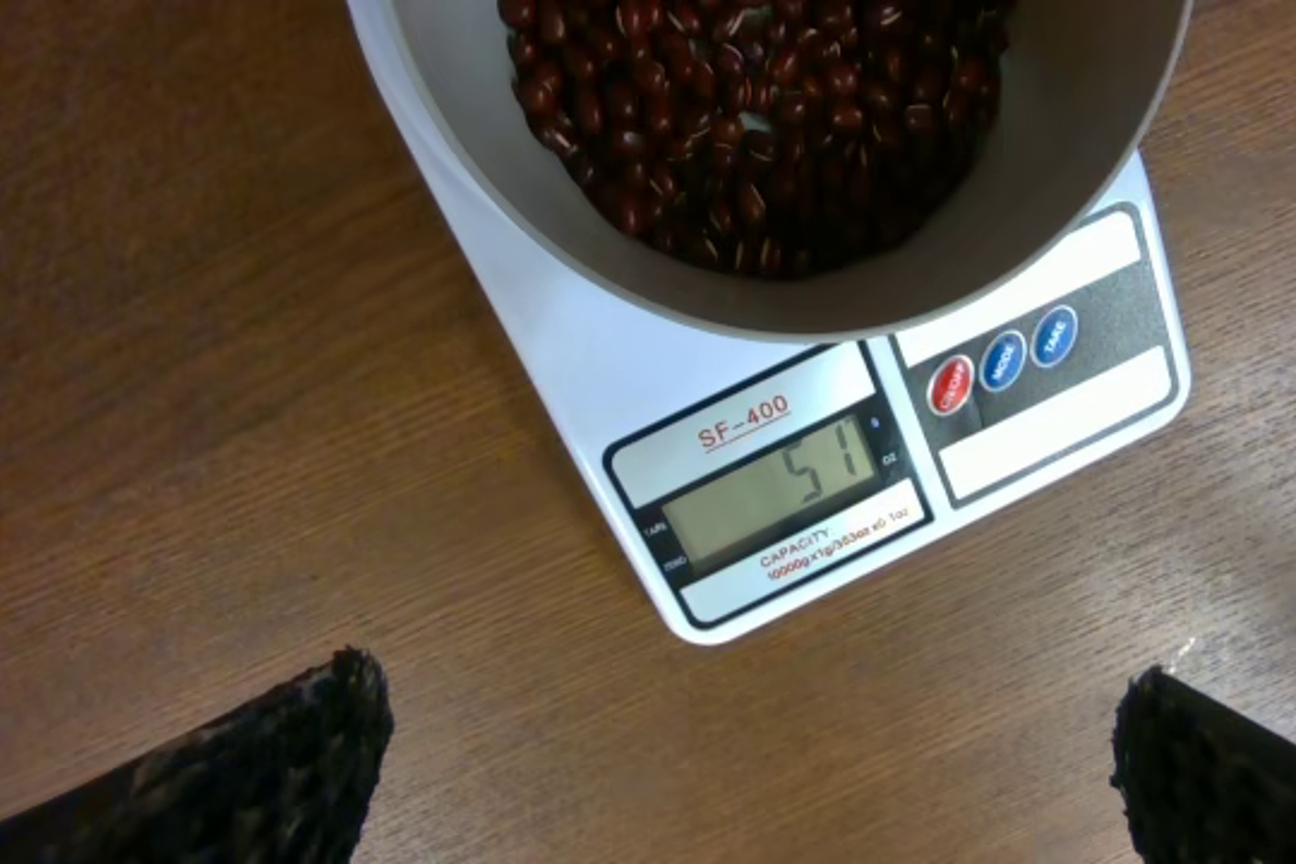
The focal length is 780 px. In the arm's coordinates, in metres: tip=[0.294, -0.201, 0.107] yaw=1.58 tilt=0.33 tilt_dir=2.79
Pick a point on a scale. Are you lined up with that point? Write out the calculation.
Scale: at (783, 459)
Spot straight below the gripper: (715, 513)
Offset right in the image ≈ 0.016 m
Offset up in the image ≈ 0.013 m
Image right, in the arm's axes = (cos(yaw), sin(yaw)) = (cos(1.58), sin(1.58)) = (-0.009, 1.000)
Image up, in the arm's axes = (-sin(yaw), cos(yaw)) = (-1.000, -0.009)
Move = offset right * image right + offset up * image up = 0.016 * (-0.009, 1.000) + 0.013 * (-1.000, -0.009) = (-0.013, 0.016) m
New position = tip + move = (0.294, -0.201) + (-0.013, 0.016) = (0.281, -0.185) m
Length of the move = sqrt((-0.013)^2 + 0.016^2) = 0.021 m
Lined up (within 0.02 m)? 0.021 >= 0.02, so no
